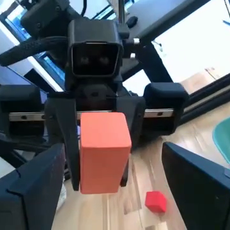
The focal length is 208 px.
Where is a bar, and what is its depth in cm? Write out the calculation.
Position in the image: (103, 150)
Edge pixels: (80, 153), (129, 153)
Size in pixels = 129 - 80 = 49 px
True size ~ 3.2 cm
Depth = focal length * true size / size in pixels = 208 * 3.2 / 49 = 13.6 cm
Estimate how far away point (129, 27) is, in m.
0.918
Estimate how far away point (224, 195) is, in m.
0.061
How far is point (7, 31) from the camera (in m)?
3.012
